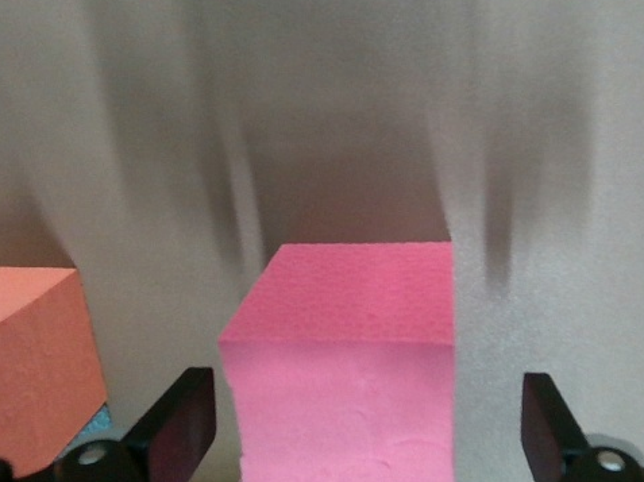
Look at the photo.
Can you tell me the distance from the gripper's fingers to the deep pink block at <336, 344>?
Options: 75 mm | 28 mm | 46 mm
46 mm
